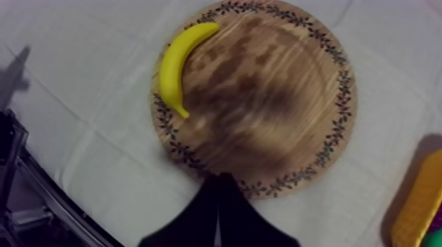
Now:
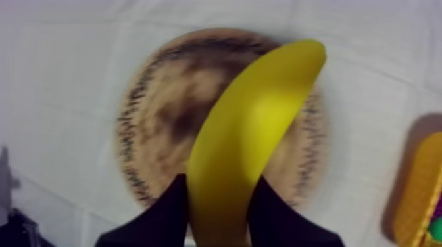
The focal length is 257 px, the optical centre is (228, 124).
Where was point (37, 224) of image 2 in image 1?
[27, 132]
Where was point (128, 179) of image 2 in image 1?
[155, 102]
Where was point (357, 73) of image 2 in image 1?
[386, 77]
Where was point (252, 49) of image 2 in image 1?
[308, 27]
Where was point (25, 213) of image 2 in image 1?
[18, 118]
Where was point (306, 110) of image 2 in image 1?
[340, 89]
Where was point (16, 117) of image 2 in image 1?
[55, 22]
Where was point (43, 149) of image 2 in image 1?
[72, 56]
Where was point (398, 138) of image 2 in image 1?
[409, 144]
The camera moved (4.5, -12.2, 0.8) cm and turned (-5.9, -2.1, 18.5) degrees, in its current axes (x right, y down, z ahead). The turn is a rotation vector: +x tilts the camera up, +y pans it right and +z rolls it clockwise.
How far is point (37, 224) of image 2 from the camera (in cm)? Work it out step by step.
Match in image 1: (27, 132)
Lens distortion: too large to triangulate
Depth by eye ≈ 41.8 cm
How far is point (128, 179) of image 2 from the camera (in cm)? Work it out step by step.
Match in image 1: (155, 102)
Lens distortion: too large to triangulate
Depth by eye ≈ 37.0 cm
